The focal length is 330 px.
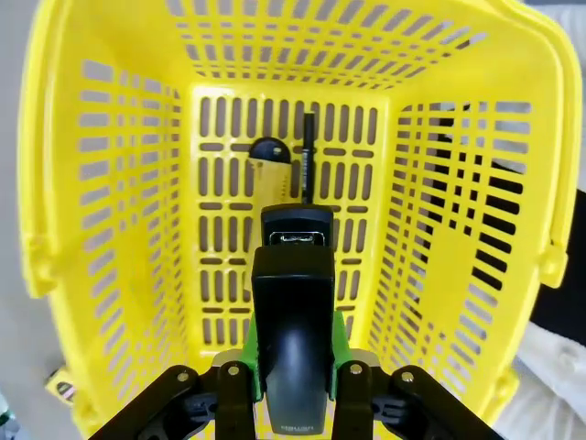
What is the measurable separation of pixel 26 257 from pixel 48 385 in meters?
0.352

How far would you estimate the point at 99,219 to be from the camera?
14.8 cm

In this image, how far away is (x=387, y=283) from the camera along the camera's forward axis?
1.009 ft

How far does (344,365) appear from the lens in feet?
0.331

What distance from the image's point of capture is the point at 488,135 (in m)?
0.181

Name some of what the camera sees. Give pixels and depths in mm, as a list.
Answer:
- basket (110, 229): 160 mm
- thin black pen (308, 156): 286 mm
- long black stapler (293, 302): 100 mm
- yellow-and-black utility knife (265, 165): 277 mm

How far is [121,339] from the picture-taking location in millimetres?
171

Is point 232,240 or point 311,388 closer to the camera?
point 311,388

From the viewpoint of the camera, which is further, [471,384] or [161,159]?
[161,159]

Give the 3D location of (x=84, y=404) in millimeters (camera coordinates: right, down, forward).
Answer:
(-106, 90, 129)

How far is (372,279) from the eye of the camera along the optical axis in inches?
13.12

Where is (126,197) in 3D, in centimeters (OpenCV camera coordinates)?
(-9.7, -1.8, 17.8)

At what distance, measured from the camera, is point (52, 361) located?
326 mm

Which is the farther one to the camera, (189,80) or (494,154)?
(189,80)

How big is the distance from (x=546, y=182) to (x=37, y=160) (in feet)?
0.781

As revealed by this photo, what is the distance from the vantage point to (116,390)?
0.159m

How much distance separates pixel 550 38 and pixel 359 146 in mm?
201

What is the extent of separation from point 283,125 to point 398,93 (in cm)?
10.7
